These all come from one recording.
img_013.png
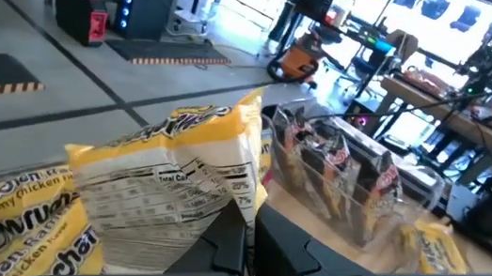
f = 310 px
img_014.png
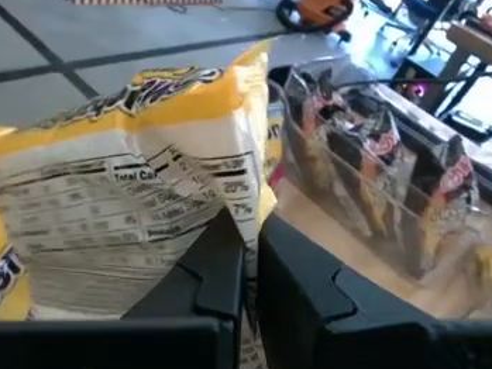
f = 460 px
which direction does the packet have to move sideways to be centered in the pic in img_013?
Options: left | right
left
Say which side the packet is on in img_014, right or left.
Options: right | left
right
